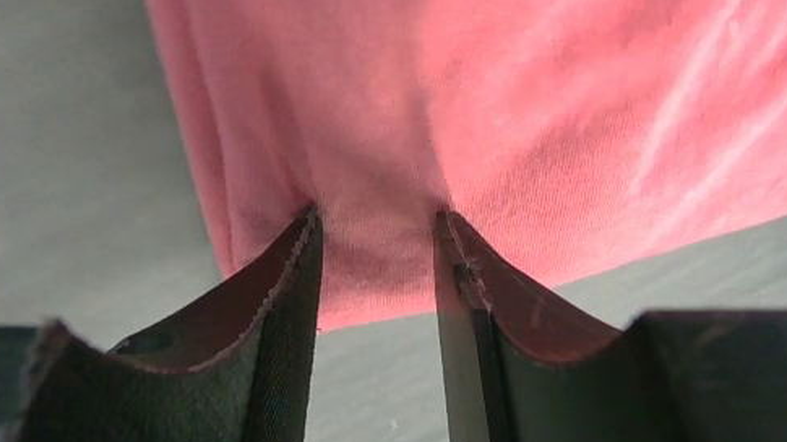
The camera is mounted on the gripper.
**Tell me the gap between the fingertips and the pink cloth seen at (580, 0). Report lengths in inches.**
2.7

